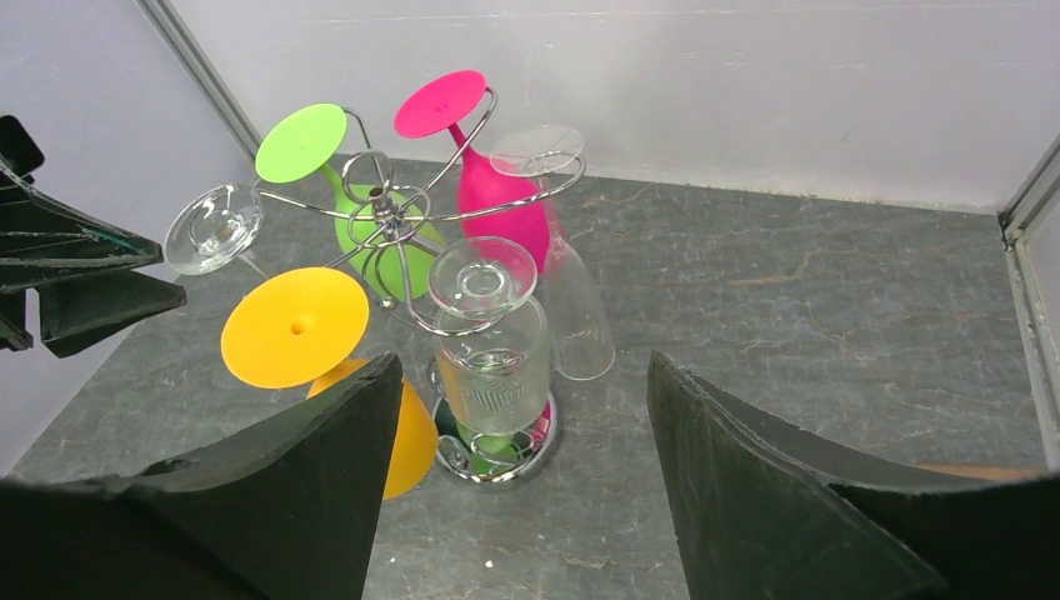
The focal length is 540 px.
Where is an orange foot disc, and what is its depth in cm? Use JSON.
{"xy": [296, 325], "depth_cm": 28.2}
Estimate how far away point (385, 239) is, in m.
0.35
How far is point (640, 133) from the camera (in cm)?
75.4
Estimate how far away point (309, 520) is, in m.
0.09
